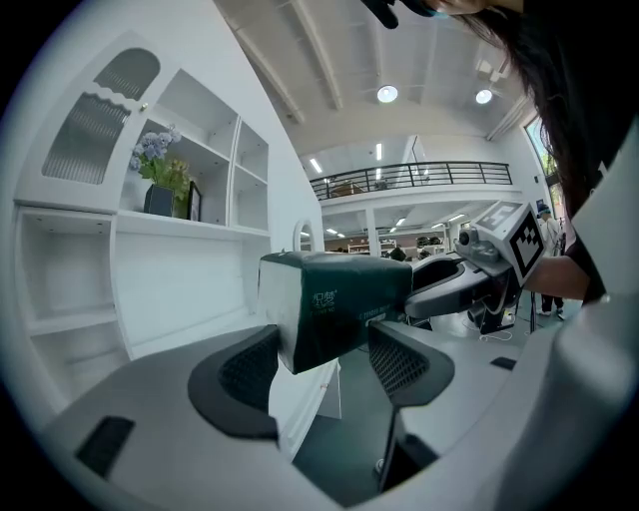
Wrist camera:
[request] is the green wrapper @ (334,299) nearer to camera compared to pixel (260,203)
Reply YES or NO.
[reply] YES
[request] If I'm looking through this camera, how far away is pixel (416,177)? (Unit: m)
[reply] Its depth is about 3.934 metres.
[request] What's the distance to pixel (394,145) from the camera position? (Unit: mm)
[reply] About 4470 millimetres from the camera.
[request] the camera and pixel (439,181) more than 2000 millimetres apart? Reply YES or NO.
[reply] YES
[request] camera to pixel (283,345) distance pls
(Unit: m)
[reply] Pixel (283,345) sits about 0.099 metres away.
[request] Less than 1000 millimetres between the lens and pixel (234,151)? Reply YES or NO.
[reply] YES
